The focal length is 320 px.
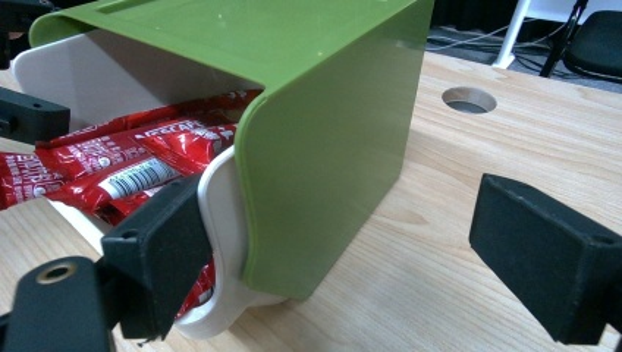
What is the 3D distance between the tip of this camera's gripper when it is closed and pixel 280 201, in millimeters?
19

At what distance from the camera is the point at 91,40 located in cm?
15.7

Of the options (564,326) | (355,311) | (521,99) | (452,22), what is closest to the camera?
(564,326)

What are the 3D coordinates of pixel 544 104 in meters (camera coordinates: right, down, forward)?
(0.222, -0.067, 0.299)

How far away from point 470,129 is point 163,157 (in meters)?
0.246

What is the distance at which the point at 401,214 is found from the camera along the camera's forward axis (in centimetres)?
21.4

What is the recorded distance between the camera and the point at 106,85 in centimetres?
17.0

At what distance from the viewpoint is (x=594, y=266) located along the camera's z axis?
2.36 inches

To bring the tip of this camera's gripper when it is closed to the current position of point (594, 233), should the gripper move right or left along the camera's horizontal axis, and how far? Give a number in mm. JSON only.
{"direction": "right", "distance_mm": 47}

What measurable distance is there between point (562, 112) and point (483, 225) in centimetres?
28.1

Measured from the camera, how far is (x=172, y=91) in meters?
0.197

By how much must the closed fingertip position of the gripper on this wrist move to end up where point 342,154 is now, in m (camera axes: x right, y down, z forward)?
(0.005, -0.016, 0.025)

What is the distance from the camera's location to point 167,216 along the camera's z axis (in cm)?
6.8

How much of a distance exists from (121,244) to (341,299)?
0.138 m

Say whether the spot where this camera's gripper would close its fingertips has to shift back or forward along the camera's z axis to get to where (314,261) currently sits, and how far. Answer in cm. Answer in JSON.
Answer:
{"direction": "forward", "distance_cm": 4.7}

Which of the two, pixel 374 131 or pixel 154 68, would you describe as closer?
pixel 374 131

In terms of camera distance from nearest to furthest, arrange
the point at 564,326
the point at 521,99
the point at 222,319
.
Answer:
the point at 564,326 → the point at 222,319 → the point at 521,99

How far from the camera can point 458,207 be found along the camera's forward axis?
8.53 inches

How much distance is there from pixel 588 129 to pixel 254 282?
310 mm

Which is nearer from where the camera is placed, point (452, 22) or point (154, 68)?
point (154, 68)

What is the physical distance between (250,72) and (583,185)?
252 mm

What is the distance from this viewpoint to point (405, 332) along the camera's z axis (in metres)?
0.160

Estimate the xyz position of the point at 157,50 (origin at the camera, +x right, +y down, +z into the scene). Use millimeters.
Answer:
(-88, -72, 182)

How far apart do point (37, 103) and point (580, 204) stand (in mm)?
317

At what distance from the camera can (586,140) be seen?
0.854 ft

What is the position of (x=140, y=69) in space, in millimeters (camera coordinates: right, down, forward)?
(-97, -60, 180)

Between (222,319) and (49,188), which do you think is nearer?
(222,319)
